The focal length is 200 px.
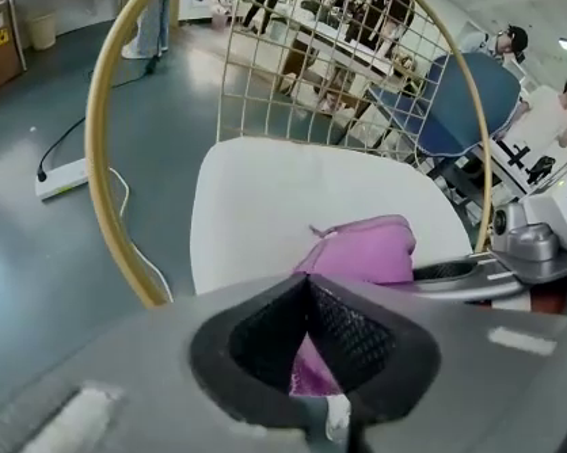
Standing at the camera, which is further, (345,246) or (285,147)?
(285,147)

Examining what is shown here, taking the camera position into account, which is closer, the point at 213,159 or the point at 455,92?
the point at 213,159

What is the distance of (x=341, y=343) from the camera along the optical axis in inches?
3.54

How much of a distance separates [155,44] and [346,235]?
59.34 inches

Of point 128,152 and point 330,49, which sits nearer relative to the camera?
point 128,152

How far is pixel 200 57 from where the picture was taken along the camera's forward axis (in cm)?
107.7

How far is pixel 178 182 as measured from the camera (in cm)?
67.3

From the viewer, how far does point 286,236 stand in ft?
0.662

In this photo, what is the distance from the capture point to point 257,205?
0.647 ft

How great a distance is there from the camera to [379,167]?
31.8 cm

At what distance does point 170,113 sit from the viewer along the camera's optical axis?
78.9 centimetres

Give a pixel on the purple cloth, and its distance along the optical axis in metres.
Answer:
(364, 248), 0.145 metres

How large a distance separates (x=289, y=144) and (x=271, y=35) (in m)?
3.349

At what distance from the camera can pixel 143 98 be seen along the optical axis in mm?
768

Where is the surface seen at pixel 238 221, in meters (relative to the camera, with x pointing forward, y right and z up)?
(0.178, -0.039, 0.003)

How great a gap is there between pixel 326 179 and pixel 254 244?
0.494 ft

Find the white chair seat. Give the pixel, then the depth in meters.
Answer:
[274,191], 0.219 meters

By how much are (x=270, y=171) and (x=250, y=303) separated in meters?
0.172

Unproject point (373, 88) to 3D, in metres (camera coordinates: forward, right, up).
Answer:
(0.626, 0.351, 0.523)
